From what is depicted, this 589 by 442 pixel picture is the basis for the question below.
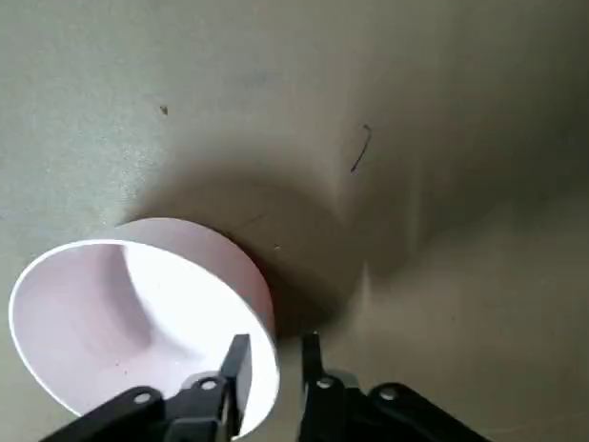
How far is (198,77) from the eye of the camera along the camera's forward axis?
0.15m

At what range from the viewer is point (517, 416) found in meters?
0.21

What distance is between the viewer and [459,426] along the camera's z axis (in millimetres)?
88

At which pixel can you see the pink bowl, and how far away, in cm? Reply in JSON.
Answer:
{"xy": [136, 322], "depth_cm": 21.2}

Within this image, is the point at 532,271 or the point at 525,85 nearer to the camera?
the point at 525,85

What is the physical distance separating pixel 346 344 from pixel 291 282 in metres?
0.05

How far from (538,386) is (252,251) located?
172mm

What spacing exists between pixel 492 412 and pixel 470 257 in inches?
4.26

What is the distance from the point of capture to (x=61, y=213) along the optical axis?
187 mm

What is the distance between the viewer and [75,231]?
191mm

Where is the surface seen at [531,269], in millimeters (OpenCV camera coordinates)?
(109, 22, 168)

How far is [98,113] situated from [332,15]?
0.11 metres

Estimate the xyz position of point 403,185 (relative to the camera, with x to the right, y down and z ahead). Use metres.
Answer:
(0.047, -0.015, 0.158)

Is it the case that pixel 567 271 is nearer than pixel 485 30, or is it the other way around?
pixel 485 30

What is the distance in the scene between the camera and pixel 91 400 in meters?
0.19

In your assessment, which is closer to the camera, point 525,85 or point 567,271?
point 525,85

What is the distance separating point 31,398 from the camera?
25.9 cm

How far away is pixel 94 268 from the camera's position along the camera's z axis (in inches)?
7.36
